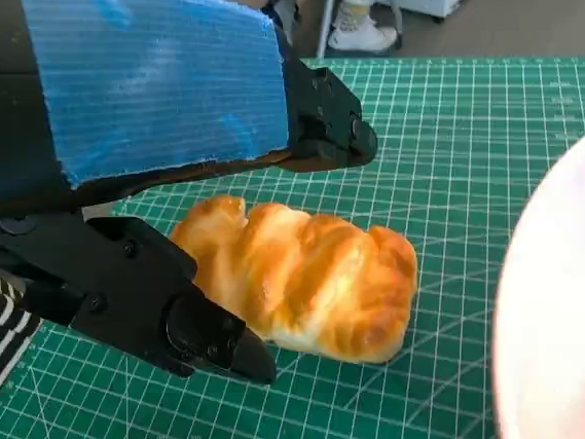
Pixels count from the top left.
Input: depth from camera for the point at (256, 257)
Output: About 154 millimetres
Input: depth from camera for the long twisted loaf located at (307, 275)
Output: About 153 millimetres
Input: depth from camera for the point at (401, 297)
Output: About 154 millimetres
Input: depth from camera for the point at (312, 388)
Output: About 177 millimetres
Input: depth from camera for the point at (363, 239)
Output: About 162 millimetres
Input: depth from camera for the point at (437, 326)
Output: About 181 millimetres
